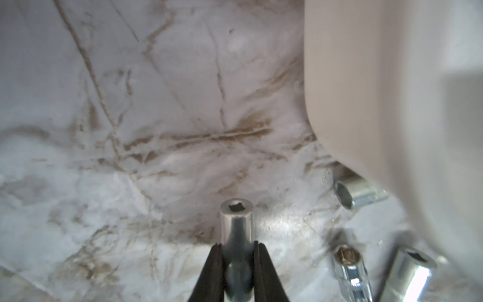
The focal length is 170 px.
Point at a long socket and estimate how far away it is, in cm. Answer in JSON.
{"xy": [239, 287], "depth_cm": 6.6}
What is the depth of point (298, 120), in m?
0.088
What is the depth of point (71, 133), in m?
0.087
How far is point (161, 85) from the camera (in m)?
0.083
